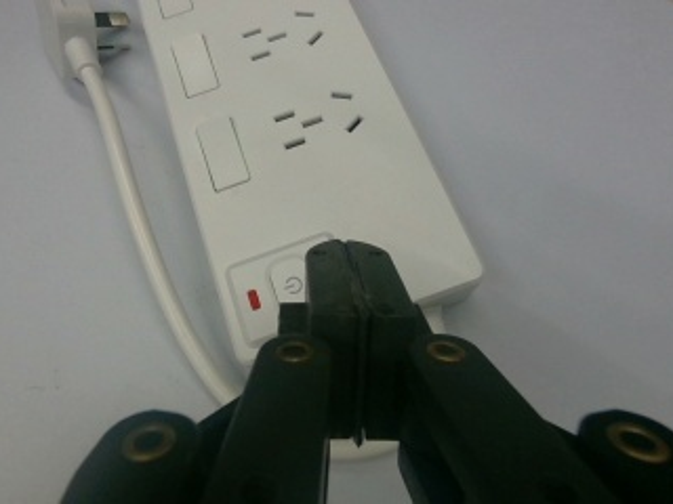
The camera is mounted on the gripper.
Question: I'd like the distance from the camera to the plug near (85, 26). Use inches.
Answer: 7.4 in

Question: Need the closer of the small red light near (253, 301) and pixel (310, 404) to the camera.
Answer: pixel (310, 404)

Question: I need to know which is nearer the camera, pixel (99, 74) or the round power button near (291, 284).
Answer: the round power button near (291, 284)

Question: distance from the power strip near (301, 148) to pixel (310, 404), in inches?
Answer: 4.6 in

